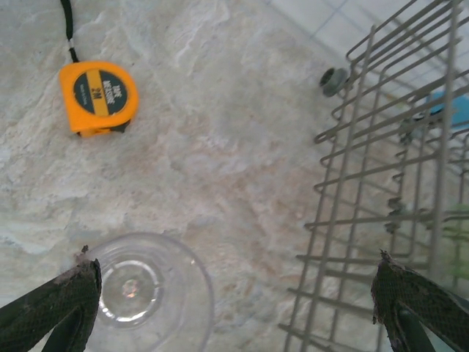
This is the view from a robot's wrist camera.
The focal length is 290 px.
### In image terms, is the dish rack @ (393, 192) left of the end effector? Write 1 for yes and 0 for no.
0

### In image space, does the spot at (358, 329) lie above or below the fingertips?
below

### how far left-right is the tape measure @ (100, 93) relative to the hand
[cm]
left by 11.1 cm

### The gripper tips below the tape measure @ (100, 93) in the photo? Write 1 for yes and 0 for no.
1

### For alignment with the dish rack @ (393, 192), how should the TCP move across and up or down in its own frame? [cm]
right by 20.2 cm and down by 11.3 cm

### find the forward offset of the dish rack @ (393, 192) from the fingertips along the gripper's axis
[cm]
24.7 cm

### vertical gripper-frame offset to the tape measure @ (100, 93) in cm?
up by 2.6 cm

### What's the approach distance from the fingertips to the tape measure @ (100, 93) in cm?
16.9 cm

